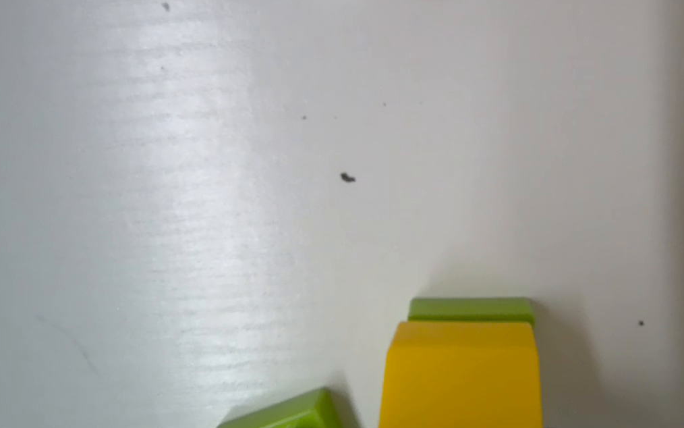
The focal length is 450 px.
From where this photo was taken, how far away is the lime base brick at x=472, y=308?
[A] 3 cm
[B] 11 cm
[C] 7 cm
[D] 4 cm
[B] 11 cm
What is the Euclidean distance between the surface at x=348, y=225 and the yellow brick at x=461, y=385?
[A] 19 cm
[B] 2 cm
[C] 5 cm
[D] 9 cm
[C] 5 cm
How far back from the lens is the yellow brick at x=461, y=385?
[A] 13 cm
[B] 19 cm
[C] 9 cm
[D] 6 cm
[C] 9 cm
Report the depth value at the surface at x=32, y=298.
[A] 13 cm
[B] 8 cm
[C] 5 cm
[A] 13 cm
